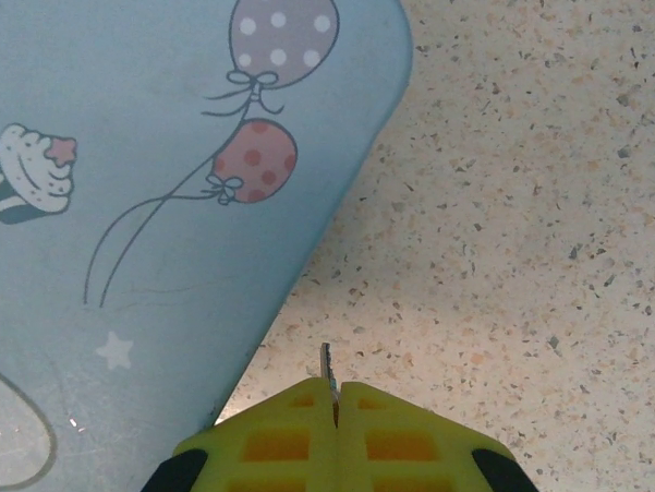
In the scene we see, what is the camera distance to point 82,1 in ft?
0.20

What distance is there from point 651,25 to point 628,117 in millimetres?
30

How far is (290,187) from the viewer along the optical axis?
0.06 metres

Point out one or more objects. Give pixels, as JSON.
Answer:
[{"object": "key", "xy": [327, 366]}]

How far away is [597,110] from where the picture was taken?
139 mm

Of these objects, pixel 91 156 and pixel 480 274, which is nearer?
pixel 91 156

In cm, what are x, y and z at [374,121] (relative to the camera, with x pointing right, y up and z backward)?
(0.7, 1.9, -6.4)

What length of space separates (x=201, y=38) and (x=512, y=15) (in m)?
0.12

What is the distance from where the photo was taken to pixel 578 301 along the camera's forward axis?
0.475 ft

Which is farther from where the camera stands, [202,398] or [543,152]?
[543,152]

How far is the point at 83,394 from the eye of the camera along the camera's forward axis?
0.218 feet

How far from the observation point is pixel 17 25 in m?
0.06

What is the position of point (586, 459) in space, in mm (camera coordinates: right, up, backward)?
(93, -77, -150)

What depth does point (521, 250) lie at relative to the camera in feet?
0.47

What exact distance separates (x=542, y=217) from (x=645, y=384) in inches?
2.81

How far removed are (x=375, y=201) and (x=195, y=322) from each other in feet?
0.28

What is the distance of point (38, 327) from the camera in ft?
0.21
